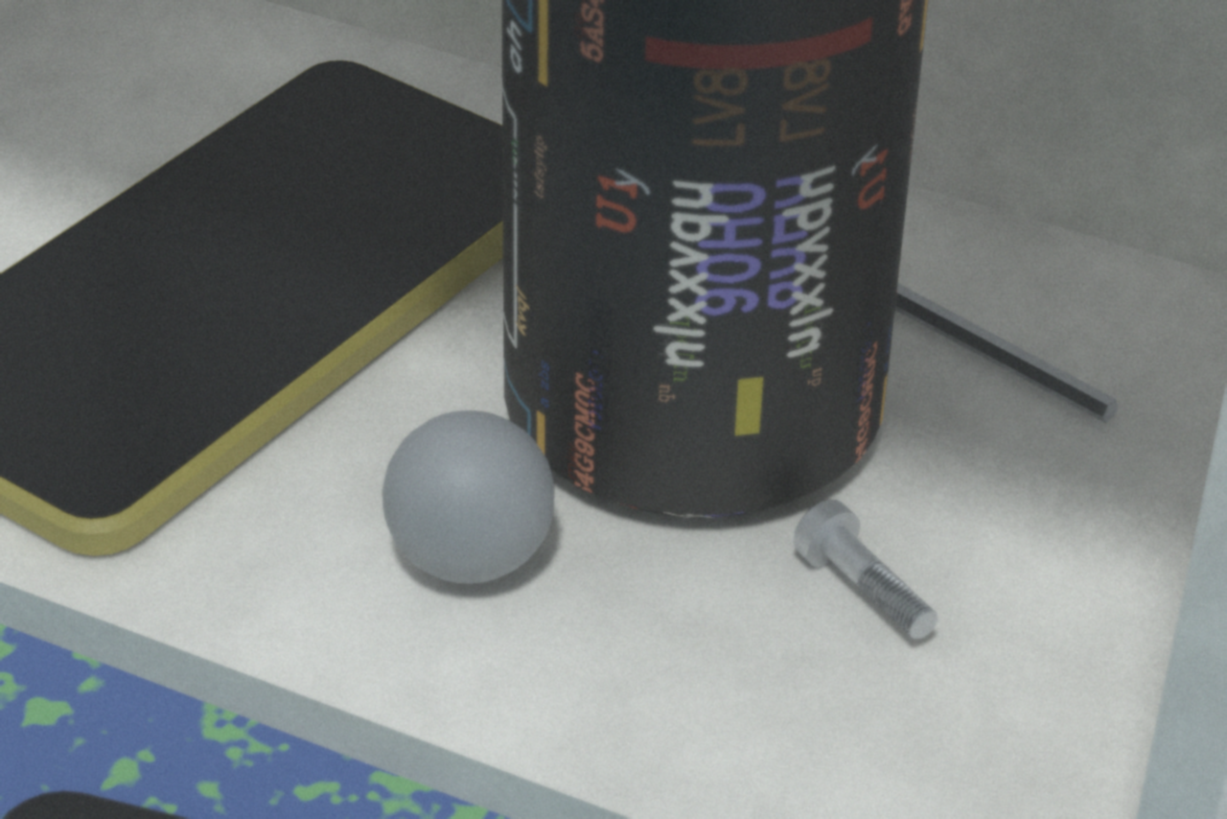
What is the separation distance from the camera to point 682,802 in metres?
0.44

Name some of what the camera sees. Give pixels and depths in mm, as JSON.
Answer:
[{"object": "phone", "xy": [233, 296], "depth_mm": 525}]

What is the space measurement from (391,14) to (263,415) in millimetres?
138

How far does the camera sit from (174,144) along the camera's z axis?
577 millimetres

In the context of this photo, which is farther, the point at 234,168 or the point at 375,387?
the point at 234,168

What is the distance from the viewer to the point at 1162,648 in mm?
470

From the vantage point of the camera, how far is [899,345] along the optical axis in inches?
20.92

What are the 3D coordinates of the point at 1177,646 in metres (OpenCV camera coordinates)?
(0.074, 0.031, 0.367)

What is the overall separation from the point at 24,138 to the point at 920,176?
0.18 m

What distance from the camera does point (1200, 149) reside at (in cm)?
53.7

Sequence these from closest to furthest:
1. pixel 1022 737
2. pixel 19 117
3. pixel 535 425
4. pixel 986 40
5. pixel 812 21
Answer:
pixel 812 21 < pixel 1022 737 < pixel 535 425 < pixel 986 40 < pixel 19 117

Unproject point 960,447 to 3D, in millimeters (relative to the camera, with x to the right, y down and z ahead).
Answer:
(63, 7, 509)

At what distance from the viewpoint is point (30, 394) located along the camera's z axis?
0.50 m

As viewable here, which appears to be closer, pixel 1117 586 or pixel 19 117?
pixel 1117 586

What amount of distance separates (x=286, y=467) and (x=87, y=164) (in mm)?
105

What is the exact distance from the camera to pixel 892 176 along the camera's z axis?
0.46 meters

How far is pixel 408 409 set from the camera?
514mm

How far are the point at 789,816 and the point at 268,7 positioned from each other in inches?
10.11
